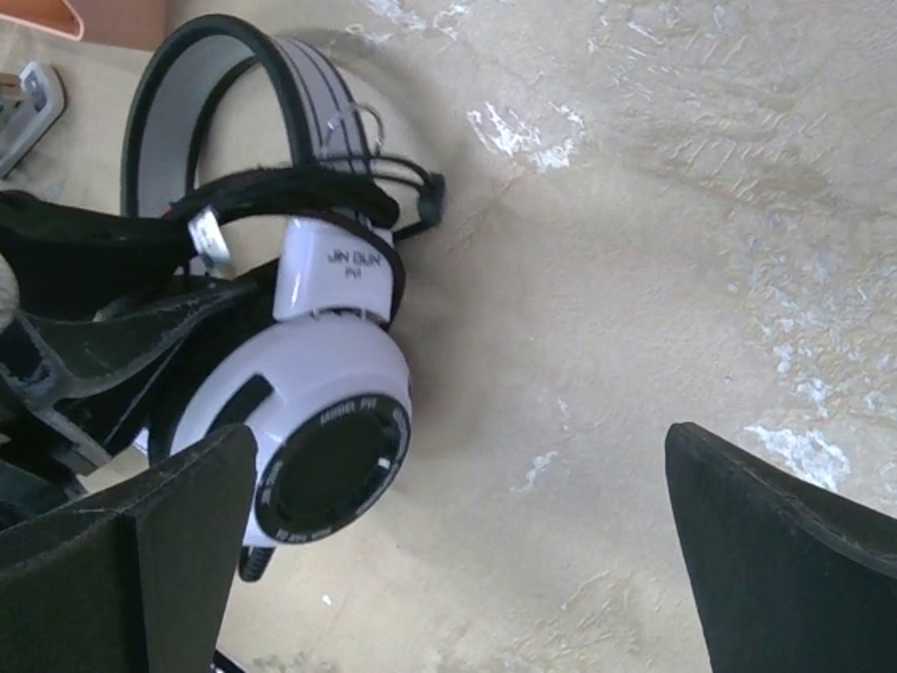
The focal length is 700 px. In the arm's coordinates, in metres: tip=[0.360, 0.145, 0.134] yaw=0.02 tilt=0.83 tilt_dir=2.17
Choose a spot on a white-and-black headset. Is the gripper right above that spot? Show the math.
White-and-black headset: pixel (291, 368)
Going straight down, the gripper lands at: (638, 338)
Offset right in the image: about -0.086 m
Offset up in the image: about -0.003 m
Image right, in the arm's axes = (cos(yaw), sin(yaw)) = (cos(0.02), sin(0.02)) = (1.000, 0.020)
Image up, in the arm's axes = (-sin(yaw), cos(yaw)) = (-0.020, 1.000)
Move = offset right * image right + offset up * image up = -0.086 * (1.000, 0.020) + (-0.003) * (-0.020, 1.000) = (-0.086, -0.005) m
Target = tip + move = (0.360, 0.145) + (-0.086, -0.005) = (0.274, 0.140) m
Length of the move = sqrt((-0.086)^2 + (-0.005)^2) = 0.086 m
Lined up (within 0.02 m)? 0.086 >= 0.02, so no
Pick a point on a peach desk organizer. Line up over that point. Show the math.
Peach desk organizer: pixel (93, 5)
Going straight down, the gripper lands at: (638, 338)
Offset right in the image: about -0.237 m
Offset up in the image: about 0.134 m
Image right, in the arm's axes = (cos(yaw), sin(yaw)) = (cos(0.02), sin(0.02)) = (1.000, 0.020)
Image up, in the arm's axes = (-sin(yaw), cos(yaw)) = (-0.020, 1.000)
Move = offset right * image right + offset up * image up = -0.237 * (1.000, 0.020) + 0.134 * (-0.020, 1.000) = (-0.240, 0.129) m
Target = tip + move = (0.360, 0.145) + (-0.240, 0.129) = (0.120, 0.274) m
Length of the move = sqrt((-0.240)^2 + 0.129^2) = 0.272 m
Lined up to begin with (within 0.02 m)? 0.272 >= 0.02, so no
